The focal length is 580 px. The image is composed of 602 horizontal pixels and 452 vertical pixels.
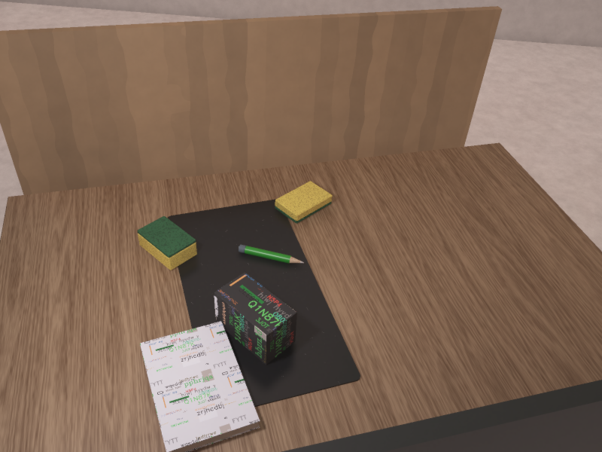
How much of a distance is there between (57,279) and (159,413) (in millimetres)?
367

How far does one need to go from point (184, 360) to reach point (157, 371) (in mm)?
44

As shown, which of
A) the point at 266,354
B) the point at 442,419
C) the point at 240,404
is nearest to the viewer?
the point at 442,419

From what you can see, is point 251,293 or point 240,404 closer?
point 240,404

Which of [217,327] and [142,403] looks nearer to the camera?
[142,403]

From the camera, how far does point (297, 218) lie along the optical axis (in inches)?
47.18

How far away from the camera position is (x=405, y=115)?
5.144 feet

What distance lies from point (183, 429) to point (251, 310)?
0.203 metres

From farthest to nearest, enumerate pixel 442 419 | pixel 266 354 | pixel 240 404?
pixel 266 354 → pixel 240 404 → pixel 442 419

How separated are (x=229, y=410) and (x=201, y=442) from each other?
6.0 centimetres

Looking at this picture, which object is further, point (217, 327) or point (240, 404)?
point (217, 327)

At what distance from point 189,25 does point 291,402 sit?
83.0 centimetres

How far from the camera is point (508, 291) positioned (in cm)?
109.4

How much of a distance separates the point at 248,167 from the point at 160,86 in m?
0.325

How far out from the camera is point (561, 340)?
3.318 feet

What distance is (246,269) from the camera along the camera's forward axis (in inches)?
43.31

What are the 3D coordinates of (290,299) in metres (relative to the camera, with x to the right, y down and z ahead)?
(-0.020, 0.133, 1.048)

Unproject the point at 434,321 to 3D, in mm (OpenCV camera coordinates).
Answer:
(237, 169, 1030)

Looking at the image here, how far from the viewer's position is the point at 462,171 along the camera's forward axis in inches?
54.77

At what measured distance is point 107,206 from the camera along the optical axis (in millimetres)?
1225

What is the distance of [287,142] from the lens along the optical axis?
5.006ft

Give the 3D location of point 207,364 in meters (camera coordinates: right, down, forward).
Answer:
(-0.147, 0.218, 0.910)

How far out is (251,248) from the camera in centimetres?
112.2
